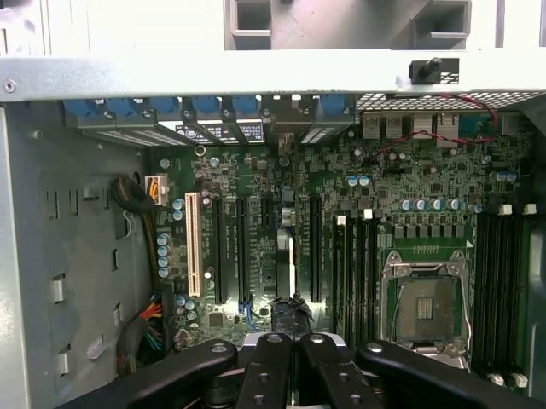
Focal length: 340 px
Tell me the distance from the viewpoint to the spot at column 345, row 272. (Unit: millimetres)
Around 260 millimetres
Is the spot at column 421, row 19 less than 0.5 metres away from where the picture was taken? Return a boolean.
True
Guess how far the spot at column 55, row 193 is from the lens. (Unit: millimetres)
Around 167 millimetres
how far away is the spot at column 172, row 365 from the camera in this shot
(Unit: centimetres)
Around 9.0 centimetres
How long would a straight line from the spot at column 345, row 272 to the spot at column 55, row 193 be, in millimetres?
Around 198 millimetres
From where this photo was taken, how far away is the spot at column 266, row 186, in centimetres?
Around 28.3 centimetres
